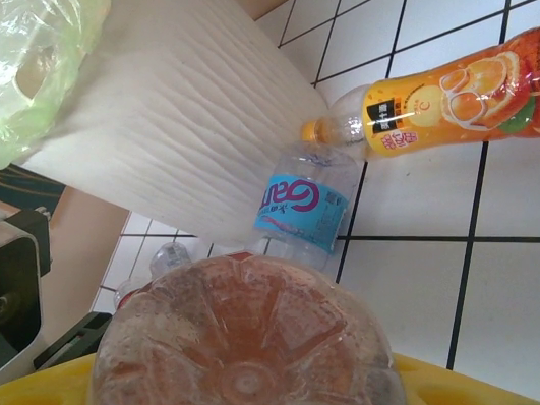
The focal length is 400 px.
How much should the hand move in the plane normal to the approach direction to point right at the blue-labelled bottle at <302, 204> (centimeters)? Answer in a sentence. The sideways and vertical offset from the gripper's axis to the blue-labelled bottle at <302, 204> is 5.5 centimetres right and 5.6 centimetres down.
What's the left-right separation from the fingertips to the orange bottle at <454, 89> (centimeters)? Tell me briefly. Roughly 14.3 centimetres right for the orange bottle at <454, 89>.
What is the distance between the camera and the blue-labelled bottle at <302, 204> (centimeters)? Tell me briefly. Close to 31.8 centimetres.
